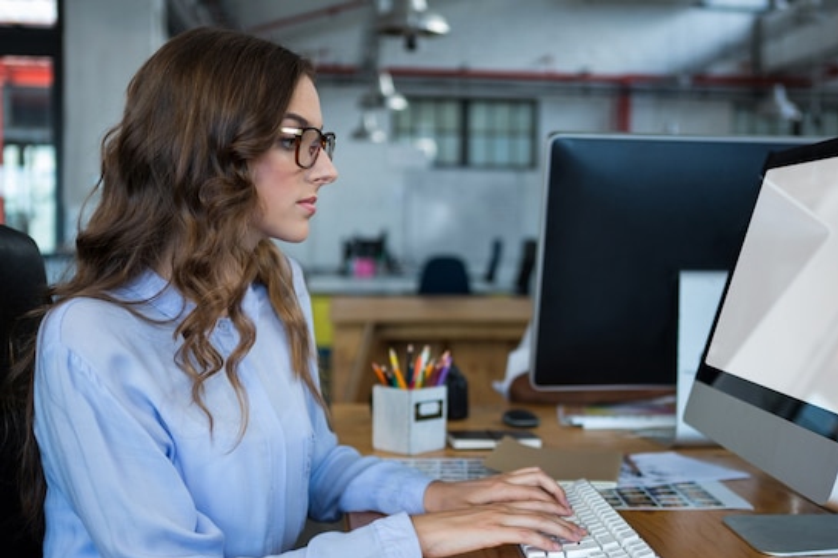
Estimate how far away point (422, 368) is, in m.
1.579
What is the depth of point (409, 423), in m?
1.508
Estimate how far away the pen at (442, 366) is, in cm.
161.5
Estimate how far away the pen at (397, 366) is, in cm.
155.6
